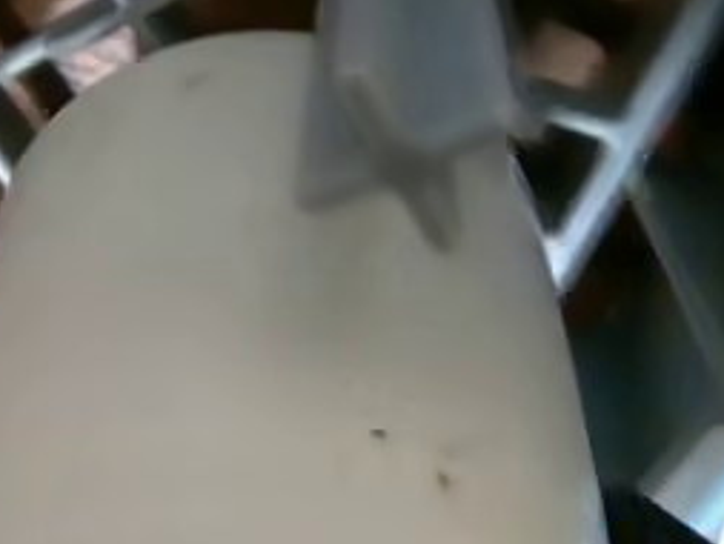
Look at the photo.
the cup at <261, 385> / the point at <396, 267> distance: 0.018m
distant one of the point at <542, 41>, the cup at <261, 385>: the point at <542, 41>
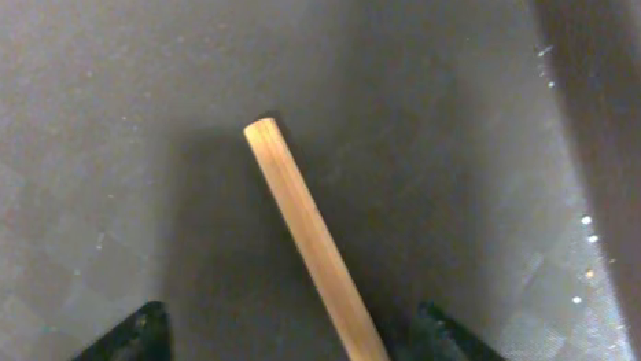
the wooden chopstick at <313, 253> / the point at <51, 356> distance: 0.067m
